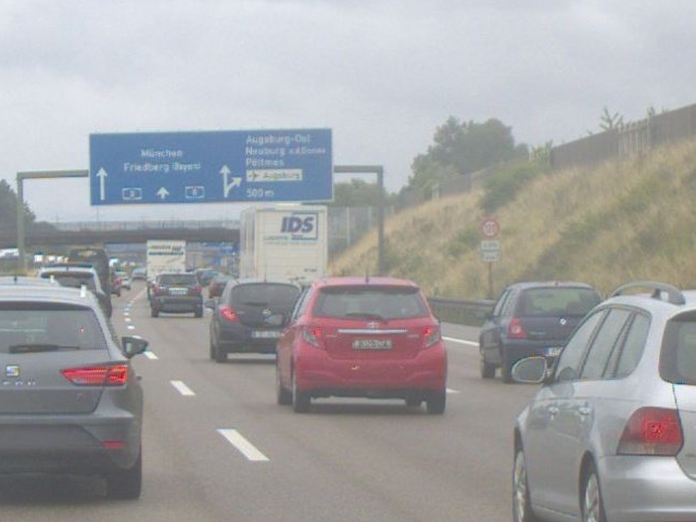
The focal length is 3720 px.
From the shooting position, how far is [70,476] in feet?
74.3

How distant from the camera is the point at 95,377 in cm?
2268

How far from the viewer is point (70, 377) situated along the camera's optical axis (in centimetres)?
2265

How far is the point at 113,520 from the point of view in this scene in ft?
74.2

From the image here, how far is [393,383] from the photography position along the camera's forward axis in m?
39.1

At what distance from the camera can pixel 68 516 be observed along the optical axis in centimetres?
2282

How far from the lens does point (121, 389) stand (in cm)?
2276

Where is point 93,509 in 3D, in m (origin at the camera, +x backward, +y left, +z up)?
(-23.46, 1.60, -1.56)

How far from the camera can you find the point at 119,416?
894 inches

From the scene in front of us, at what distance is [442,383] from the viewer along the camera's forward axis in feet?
128
